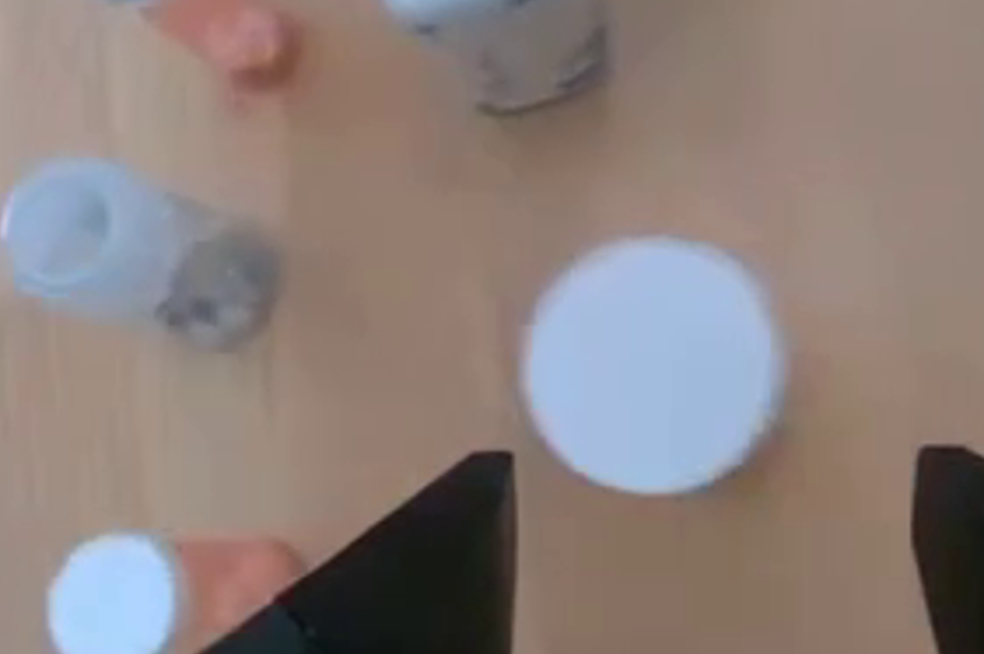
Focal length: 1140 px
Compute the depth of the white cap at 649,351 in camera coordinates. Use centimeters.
I'd estimate 19.8 cm.
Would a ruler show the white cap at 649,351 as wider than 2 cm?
Yes.
